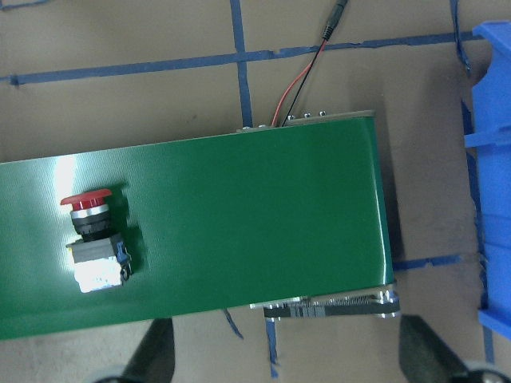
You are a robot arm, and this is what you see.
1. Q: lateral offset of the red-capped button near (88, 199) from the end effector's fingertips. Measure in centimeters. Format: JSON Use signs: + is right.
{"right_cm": -15.0}
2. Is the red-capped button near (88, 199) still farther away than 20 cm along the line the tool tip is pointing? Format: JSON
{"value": false}
